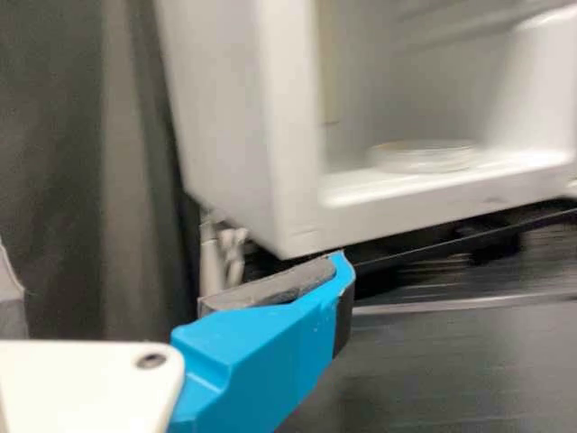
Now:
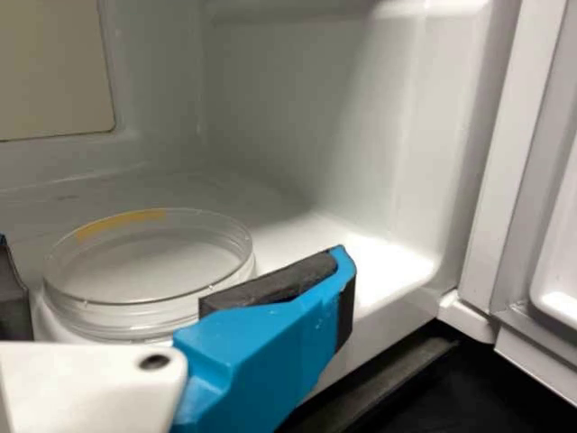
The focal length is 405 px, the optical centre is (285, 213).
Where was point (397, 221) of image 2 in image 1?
[537, 137]
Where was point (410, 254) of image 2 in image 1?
[547, 153]
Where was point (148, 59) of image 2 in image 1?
[361, 82]
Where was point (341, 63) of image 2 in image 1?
[497, 58]
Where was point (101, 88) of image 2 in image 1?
[335, 99]
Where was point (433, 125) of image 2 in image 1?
[555, 76]
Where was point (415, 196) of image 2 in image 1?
[548, 117]
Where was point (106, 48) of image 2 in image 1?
[341, 76]
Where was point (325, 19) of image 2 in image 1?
[486, 37]
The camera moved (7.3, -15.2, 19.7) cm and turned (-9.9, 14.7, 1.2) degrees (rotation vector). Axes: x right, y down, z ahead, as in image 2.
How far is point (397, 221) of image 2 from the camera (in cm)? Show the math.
In image 1: (537, 137)
Lens distortion: small
Without the rotation = (537, 137) rotated by (9.9, -14.7, -1.2) degrees = (416, 70)
Parallax in y = 70 - 221 = -151 px
Pixels from centre = 70 - 213 = -143 px
Depth = (focal length · move down - pixels from centre · move ahead) / parallax = (405 · (-15.2) - (-143) · 19.7) / (-151) = (-6156 - (-2817.1)) / (-151) = -3338.9 / (-151) = 22.1 cm
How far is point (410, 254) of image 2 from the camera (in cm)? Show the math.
In image 1: (547, 153)
Lens distortion: small
Without the rotation = (547, 153) rotated by (9.9, -14.7, -1.2) degrees = (423, 86)
Parallax in y = 86 - 254 = -168 px
Pixels from centre = 86 - 213 = -127 px
Depth = (focal length · move down - pixels from centre · move ahead) / parallax = (405 · (-15.2) - (-127) · 19.7) / (-168) = (-6156 - (-2501.9)) / (-168) = -3654.1 / (-168) = 21.8 cm
